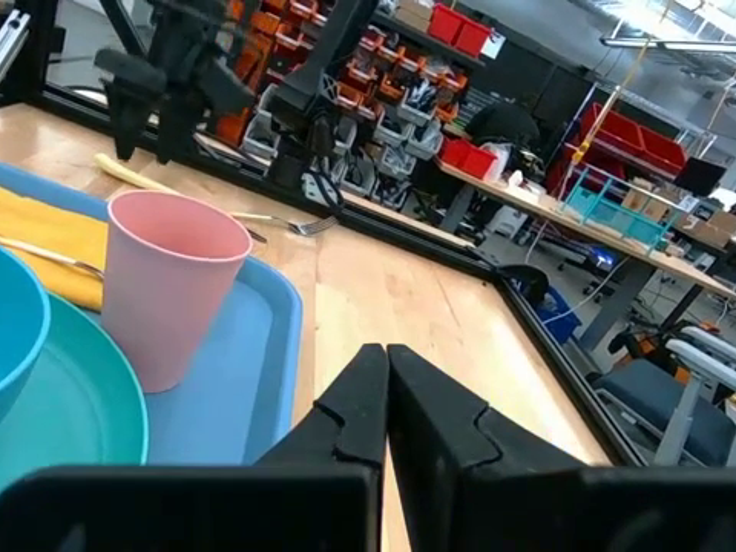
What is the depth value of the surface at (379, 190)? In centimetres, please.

227 centimetres.

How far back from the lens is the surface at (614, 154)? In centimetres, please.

370 centimetres.

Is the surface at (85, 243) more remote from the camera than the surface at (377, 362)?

Yes.

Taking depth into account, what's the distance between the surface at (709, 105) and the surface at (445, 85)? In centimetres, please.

359 centimetres.

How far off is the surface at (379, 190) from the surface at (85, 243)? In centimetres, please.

194 centimetres.

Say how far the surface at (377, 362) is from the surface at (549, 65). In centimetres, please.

446 centimetres.

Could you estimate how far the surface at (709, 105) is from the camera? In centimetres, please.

444 centimetres.

